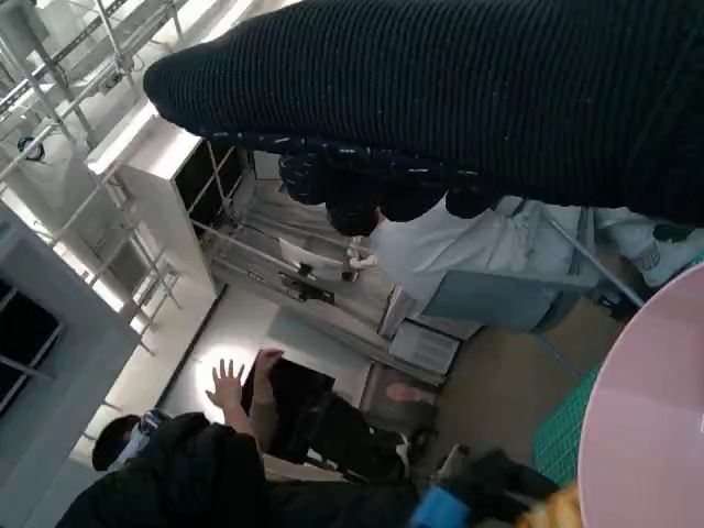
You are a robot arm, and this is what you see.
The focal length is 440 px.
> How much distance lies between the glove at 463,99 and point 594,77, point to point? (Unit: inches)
Roughly 0.8in.
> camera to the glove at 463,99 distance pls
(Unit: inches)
Roughly 3.1in.
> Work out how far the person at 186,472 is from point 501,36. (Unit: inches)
Roughly 26.9in.
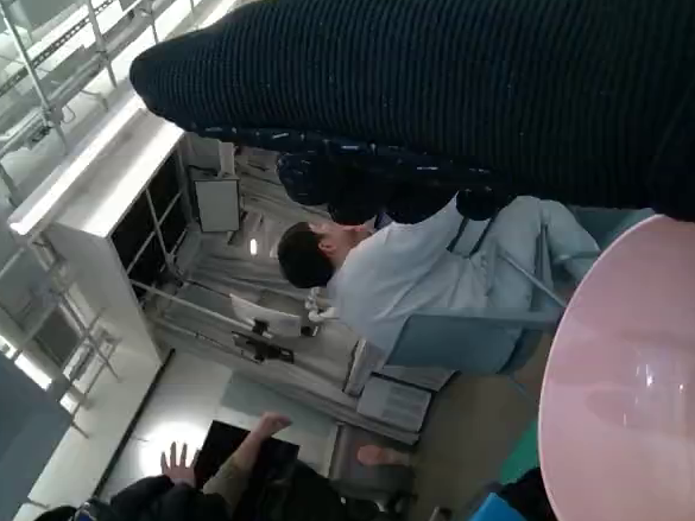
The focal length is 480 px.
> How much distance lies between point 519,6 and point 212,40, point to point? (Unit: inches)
Roughly 2.0in.
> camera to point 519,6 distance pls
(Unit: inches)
Roughly 2.6in.
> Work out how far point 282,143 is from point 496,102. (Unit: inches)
Roughly 1.4in.
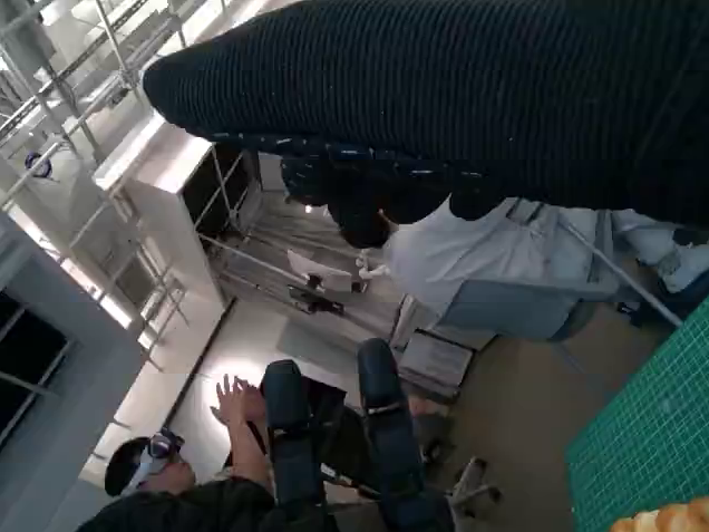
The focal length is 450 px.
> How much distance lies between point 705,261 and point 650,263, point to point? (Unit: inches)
Roughly 5.2in.
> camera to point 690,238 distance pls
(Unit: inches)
Roughly 52.1in.
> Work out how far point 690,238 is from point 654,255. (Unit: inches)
Roughly 4.3in.
